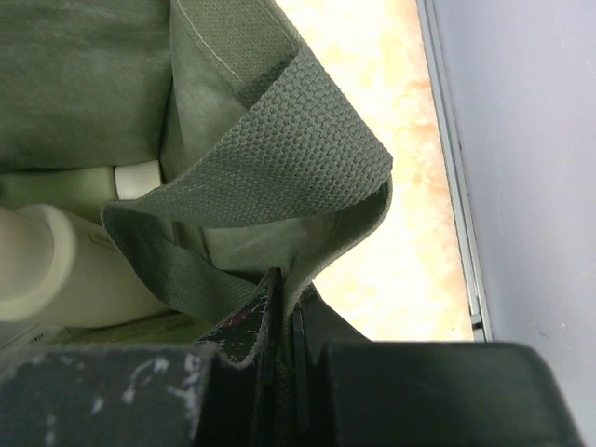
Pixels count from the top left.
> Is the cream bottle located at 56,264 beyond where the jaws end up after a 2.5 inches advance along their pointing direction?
No
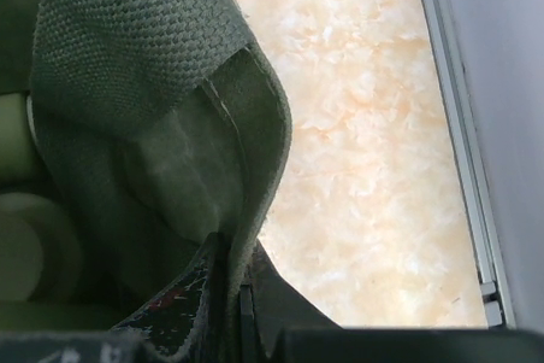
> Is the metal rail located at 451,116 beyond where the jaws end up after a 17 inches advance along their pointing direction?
No
